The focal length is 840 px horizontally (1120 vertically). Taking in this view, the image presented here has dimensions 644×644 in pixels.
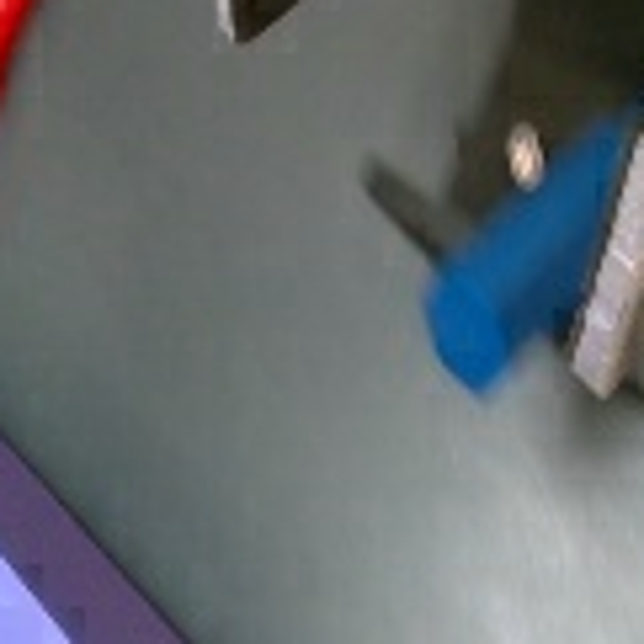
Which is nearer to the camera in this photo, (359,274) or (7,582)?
(7,582)

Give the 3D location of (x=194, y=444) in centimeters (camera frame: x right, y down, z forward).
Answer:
(-4.3, 3.1, 28.7)

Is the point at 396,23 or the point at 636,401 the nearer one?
the point at 636,401

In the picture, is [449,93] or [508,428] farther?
[449,93]

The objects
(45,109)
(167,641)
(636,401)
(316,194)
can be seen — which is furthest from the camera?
(45,109)

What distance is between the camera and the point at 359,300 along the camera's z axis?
10.55 inches

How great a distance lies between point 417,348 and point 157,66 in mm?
143

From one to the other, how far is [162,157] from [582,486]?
18.0cm

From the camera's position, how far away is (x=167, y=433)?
29.3 centimetres

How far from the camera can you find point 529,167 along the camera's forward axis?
0.772ft

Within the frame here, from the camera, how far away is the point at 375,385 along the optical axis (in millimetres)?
260

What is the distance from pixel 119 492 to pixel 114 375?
0.107 feet

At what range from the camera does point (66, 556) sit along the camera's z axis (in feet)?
0.887

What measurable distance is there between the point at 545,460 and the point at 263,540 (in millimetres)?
92

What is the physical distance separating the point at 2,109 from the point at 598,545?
0.918 ft

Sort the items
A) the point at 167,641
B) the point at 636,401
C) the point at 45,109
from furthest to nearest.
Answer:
the point at 45,109
the point at 167,641
the point at 636,401

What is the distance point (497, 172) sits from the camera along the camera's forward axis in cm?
24.6

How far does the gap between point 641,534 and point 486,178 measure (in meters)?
0.088

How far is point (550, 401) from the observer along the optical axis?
0.766 feet

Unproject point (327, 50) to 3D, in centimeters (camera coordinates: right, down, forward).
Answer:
(0.2, -7.1, 29.1)

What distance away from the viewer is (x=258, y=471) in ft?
0.898

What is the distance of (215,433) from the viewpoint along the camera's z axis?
284 mm

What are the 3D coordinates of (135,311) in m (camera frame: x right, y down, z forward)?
(-0.068, -0.003, 0.310)
